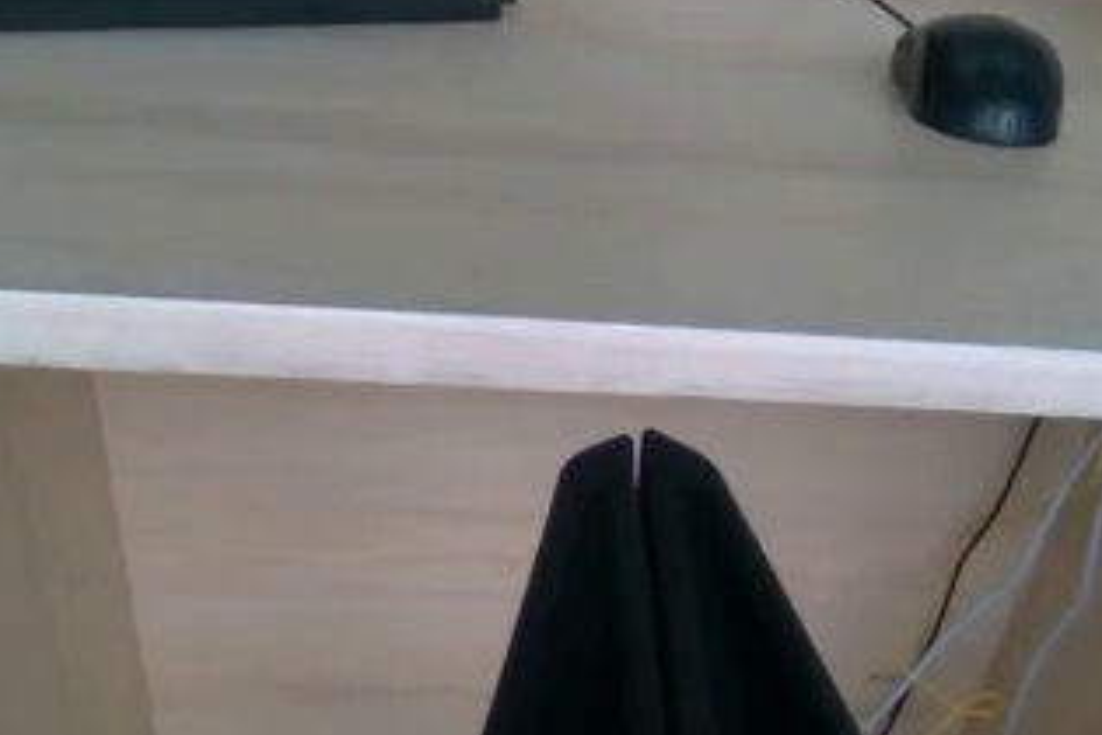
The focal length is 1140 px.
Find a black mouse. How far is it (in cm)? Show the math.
Position in the image: (970, 61)
Edges: (893, 80), (1061, 80)
Size in pixels = 1061 - 893 = 168 px
Physical size ~ 5.5 cm
Distance from the camera = focal length * physical size / size in pixels = 1140 * 5.5 / 168 = 37.3 cm
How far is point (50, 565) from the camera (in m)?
0.74
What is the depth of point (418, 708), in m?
1.03
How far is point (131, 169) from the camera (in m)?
0.30
